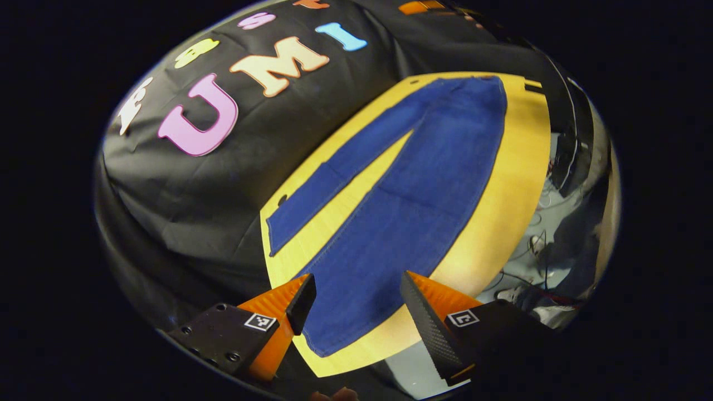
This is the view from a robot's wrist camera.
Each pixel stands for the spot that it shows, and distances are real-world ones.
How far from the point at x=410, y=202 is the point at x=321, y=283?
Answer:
The real-world distance between the point at x=321, y=283 and the point at x=410, y=202 is approximately 0.217m.
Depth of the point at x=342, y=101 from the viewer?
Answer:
Measured from the camera, the point at x=342, y=101 is 0.679m away.
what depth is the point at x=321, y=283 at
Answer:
The point at x=321, y=283 has a depth from the camera of 0.276m.
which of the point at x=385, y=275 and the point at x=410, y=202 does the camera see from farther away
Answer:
Of the point at x=385, y=275 and the point at x=410, y=202, the one with the larger depth is the point at x=410, y=202.
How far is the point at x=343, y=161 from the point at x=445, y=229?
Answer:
As the crow flies, the point at x=343, y=161 to the point at x=445, y=229 is 0.368m.
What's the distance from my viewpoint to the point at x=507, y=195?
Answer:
The point at x=507, y=195 lies at roughly 0.178m from the camera.
